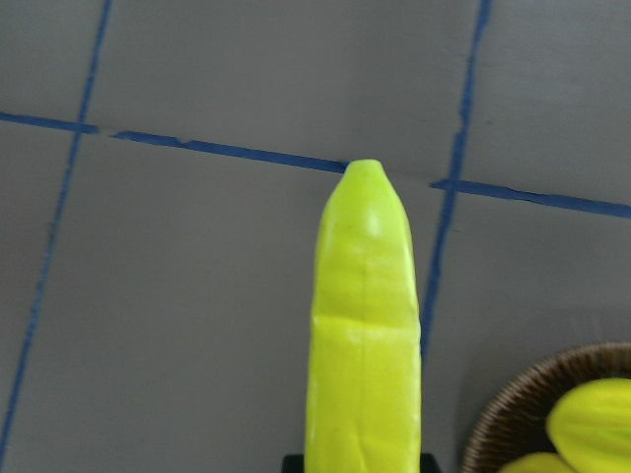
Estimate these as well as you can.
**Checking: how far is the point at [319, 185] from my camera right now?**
roughly 0.429 m

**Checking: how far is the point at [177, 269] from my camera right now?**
roughly 0.463 m

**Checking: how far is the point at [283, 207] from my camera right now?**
roughly 0.437 m

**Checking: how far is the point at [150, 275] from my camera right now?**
roughly 0.471 m

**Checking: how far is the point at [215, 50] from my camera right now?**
roughly 0.480 m

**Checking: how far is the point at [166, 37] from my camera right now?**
roughly 0.500 m

